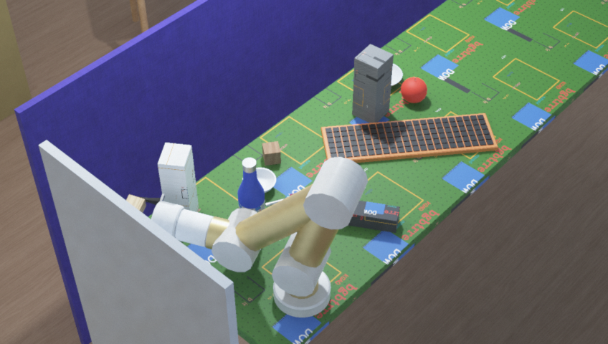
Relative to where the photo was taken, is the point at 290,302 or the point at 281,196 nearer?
the point at 290,302

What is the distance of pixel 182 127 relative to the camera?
281.0 centimetres

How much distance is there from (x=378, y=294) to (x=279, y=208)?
1205mm

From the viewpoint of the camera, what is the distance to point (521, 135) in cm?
253.3

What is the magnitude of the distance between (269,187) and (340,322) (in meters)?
0.800

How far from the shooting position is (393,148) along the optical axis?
247.6 cm

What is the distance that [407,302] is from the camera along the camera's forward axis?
309.9 cm

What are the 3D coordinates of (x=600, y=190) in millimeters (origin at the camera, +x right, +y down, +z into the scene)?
(1035, 64, 3435)

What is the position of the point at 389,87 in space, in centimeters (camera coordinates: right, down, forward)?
(22.1, -21.7, 253.6)

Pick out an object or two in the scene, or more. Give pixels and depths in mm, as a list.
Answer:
- box [178,175]: 2192 mm

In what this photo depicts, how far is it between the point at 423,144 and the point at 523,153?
1186mm

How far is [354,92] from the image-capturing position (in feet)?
8.305

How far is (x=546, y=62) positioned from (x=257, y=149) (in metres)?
0.864

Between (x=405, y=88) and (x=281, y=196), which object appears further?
(x=405, y=88)

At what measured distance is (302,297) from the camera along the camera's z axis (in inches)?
83.57

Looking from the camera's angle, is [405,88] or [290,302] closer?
[290,302]

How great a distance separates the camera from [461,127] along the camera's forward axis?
8.305 ft

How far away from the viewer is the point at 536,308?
3079 mm
